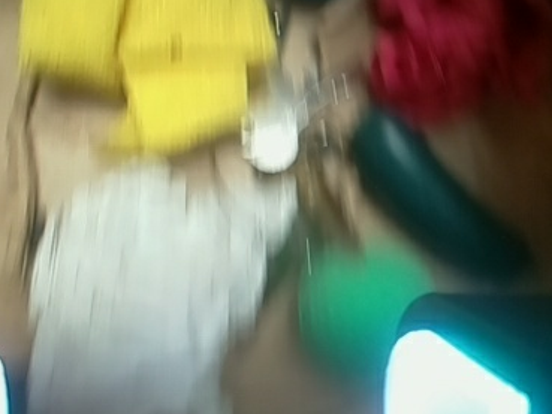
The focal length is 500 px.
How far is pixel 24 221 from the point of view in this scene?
0.15 meters

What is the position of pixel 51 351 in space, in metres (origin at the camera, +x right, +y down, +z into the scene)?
(-0.068, 0.046, 0.144)

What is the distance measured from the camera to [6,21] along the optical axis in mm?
153

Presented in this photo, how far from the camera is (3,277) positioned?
0.486 ft

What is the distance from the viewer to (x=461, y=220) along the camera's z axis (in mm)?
160

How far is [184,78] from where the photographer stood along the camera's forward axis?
0.14 metres

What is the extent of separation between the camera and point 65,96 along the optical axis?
156mm

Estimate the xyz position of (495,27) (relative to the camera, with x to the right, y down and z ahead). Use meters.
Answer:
(0.061, -0.049, 0.143)

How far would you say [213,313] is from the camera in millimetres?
155

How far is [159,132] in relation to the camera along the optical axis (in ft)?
0.46

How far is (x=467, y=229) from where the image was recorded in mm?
160

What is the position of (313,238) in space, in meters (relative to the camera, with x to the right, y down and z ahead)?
(0.012, 0.010, 0.164)
